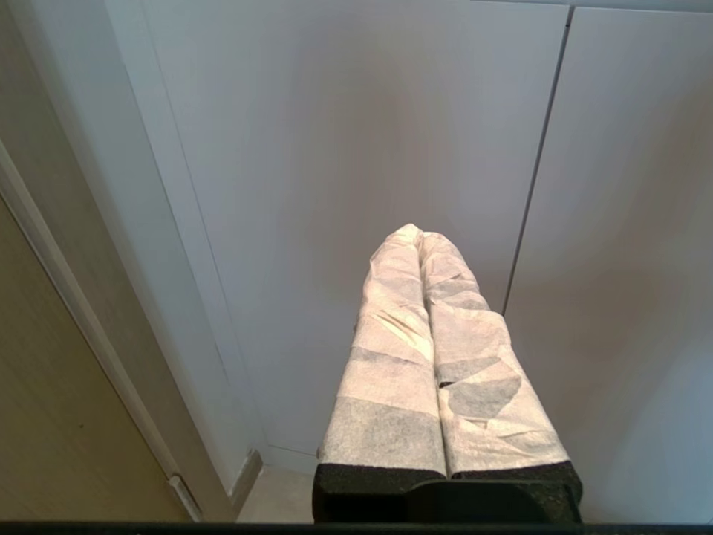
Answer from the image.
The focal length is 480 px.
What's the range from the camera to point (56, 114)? 485 millimeters.
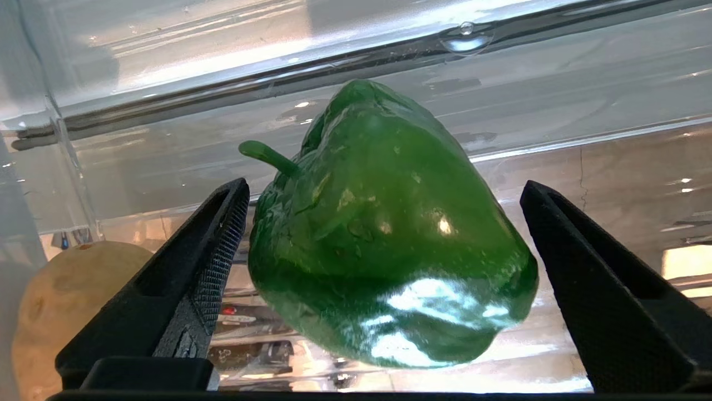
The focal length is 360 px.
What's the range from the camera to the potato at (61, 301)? 127 millimeters.
